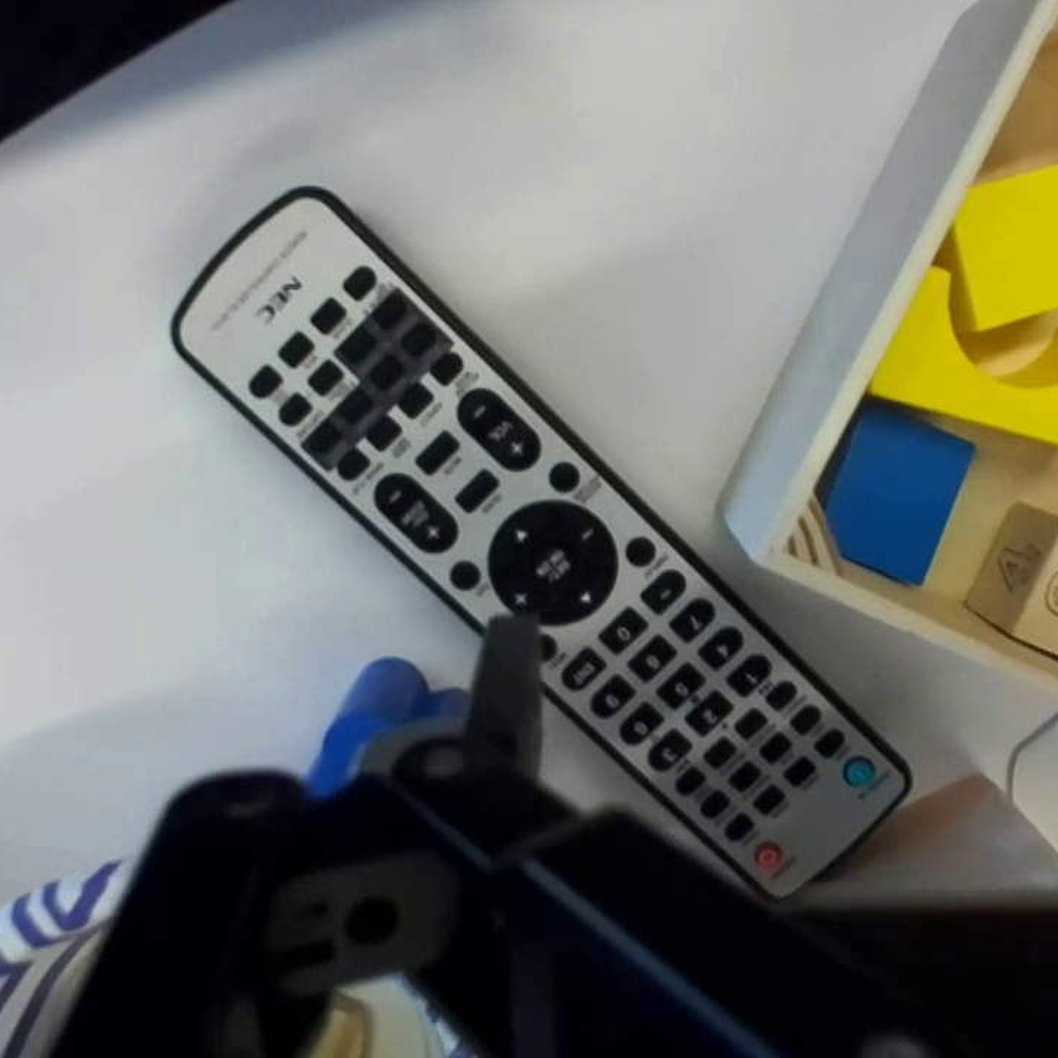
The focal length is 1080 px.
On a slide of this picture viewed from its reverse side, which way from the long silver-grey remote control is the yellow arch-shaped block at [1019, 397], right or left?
left
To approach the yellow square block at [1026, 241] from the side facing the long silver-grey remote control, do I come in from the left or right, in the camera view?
left
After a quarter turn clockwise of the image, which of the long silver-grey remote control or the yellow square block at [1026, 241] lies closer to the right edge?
the yellow square block
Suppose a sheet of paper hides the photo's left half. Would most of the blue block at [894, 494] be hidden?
no
